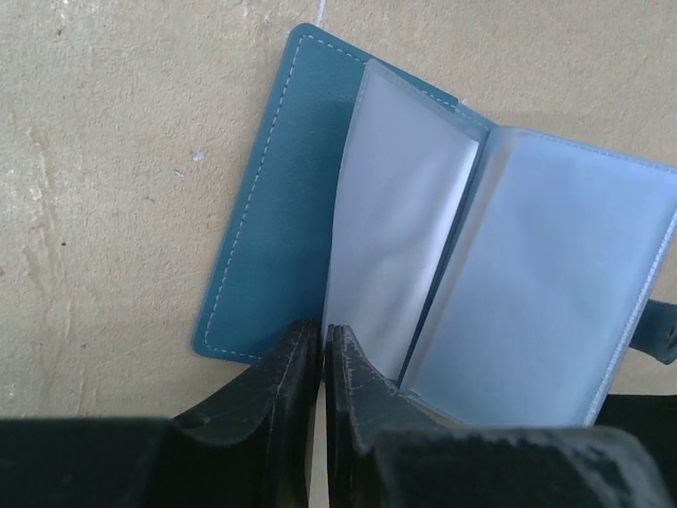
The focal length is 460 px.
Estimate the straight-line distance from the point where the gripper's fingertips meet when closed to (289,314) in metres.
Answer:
0.013

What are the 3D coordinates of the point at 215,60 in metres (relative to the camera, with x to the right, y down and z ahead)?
(-0.037, -0.058, 0.137)

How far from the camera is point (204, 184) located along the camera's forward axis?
141 mm

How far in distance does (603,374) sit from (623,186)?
0.060 metres

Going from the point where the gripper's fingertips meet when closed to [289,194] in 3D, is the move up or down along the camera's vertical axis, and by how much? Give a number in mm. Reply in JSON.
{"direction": "up", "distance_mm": 44}

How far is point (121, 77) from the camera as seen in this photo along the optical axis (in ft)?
0.428

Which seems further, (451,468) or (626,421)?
(626,421)

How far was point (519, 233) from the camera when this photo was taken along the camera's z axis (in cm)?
14.9

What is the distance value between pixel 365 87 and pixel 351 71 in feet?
0.040

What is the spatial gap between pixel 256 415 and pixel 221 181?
86mm

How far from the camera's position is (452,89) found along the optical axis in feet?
0.525

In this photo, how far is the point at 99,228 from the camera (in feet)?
0.439

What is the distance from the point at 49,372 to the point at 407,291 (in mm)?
113

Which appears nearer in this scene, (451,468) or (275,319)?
(451,468)

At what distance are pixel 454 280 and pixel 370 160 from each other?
0.162 feet

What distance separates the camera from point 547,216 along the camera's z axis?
146 millimetres

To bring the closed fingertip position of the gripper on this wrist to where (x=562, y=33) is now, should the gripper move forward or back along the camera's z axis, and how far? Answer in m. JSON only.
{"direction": "forward", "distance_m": 0.022}

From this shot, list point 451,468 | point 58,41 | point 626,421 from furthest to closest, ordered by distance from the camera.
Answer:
1. point 626,421
2. point 58,41
3. point 451,468

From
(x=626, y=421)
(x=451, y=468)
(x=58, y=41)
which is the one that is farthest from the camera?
(x=626, y=421)

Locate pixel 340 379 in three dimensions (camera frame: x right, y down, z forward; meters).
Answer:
(0.000, 0.026, 0.095)

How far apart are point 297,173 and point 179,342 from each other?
0.215 feet

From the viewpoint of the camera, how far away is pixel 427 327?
6.16 inches

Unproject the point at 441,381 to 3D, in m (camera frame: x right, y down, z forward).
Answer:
(0.035, 0.043, 0.155)

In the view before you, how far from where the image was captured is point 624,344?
0.144 metres

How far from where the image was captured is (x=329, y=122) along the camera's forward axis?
0.147 m

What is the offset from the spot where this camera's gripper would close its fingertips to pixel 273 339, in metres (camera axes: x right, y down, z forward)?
(-0.017, 0.003, 0.004)
